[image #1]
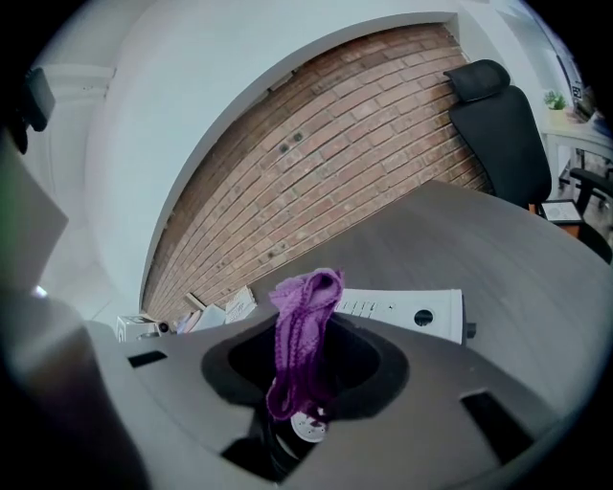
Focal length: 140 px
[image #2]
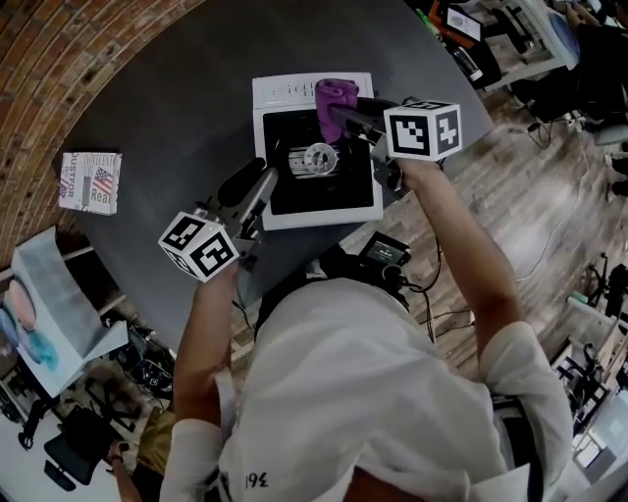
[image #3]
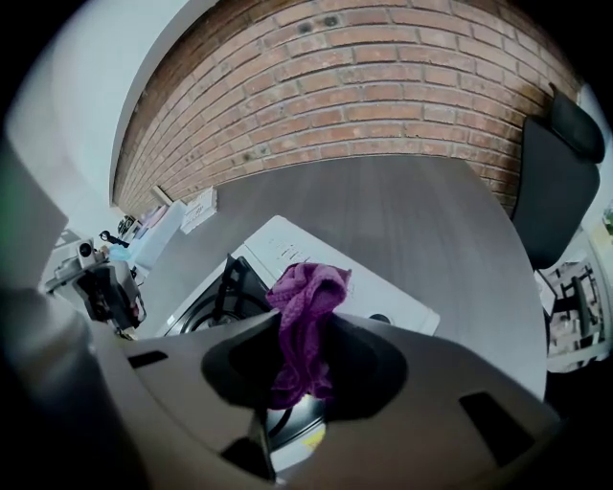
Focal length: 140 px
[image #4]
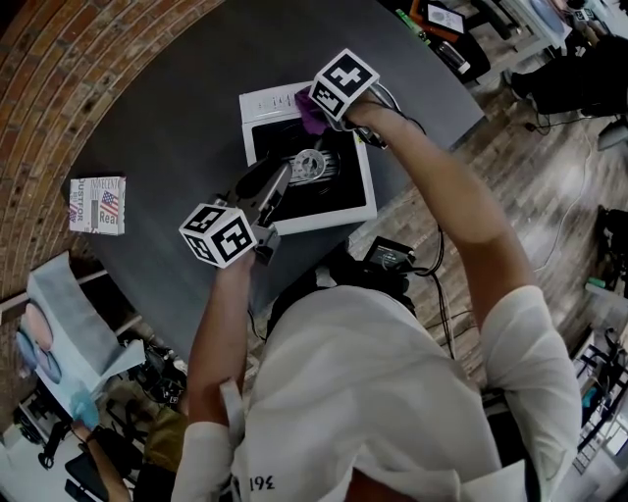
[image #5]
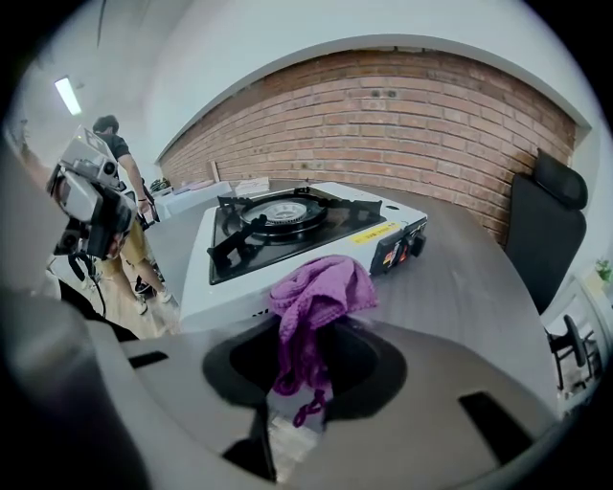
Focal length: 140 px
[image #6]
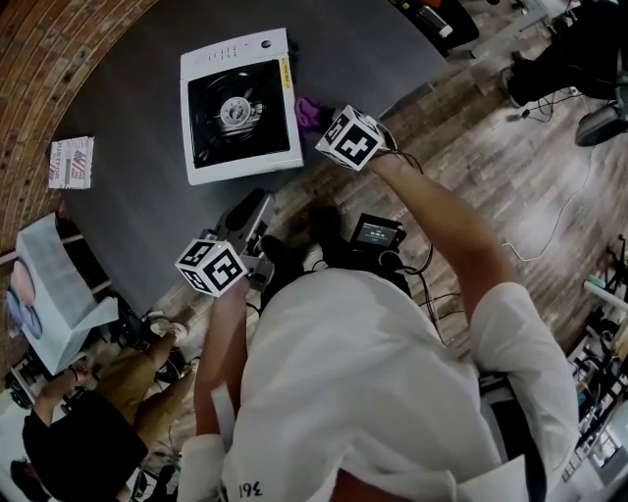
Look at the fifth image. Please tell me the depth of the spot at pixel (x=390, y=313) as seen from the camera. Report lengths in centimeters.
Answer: about 15.2 cm
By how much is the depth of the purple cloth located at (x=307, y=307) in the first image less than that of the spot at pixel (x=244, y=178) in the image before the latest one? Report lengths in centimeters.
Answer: 101.9 cm
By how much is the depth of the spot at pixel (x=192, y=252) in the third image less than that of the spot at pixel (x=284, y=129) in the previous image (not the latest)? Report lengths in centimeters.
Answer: 31.5 cm
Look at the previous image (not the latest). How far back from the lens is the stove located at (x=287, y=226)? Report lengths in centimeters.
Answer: about 16.1 cm
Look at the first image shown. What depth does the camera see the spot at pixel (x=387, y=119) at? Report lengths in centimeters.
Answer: about 41.8 cm
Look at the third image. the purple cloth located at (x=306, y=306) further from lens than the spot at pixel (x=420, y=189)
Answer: no
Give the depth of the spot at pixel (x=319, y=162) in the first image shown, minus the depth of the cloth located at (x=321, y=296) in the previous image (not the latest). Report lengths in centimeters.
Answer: 45.2 cm
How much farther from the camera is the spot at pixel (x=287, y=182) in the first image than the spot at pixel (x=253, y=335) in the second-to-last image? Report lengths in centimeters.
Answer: 52.5 cm
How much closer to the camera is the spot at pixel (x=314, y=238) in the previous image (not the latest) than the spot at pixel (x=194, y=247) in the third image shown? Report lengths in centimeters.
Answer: 27.9 cm
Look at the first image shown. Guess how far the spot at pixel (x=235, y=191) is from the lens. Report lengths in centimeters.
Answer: about 63.9 cm
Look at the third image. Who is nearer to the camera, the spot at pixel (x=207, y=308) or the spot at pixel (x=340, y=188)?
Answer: the spot at pixel (x=207, y=308)
